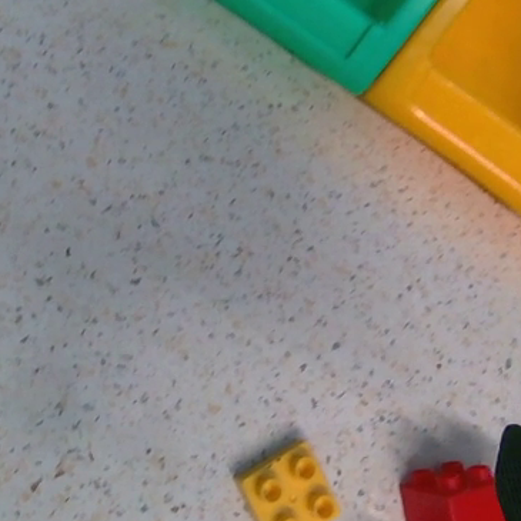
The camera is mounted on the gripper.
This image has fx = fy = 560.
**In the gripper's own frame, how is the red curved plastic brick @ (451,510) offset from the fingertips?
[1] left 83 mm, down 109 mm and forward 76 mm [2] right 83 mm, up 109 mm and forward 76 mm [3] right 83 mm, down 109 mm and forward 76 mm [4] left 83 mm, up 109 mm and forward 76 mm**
[3]

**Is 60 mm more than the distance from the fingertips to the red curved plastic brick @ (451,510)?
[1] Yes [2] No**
[2]

